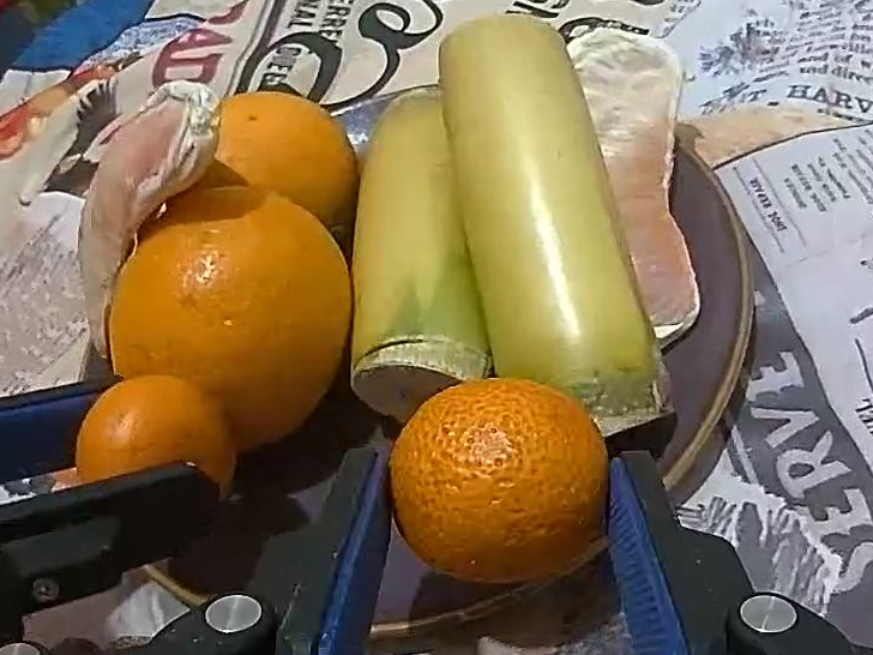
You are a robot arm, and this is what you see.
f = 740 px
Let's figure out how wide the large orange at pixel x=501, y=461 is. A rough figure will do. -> 0.03m
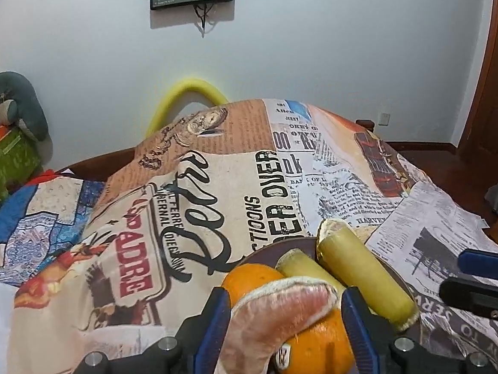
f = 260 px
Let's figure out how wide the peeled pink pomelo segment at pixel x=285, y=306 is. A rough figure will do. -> 0.04m
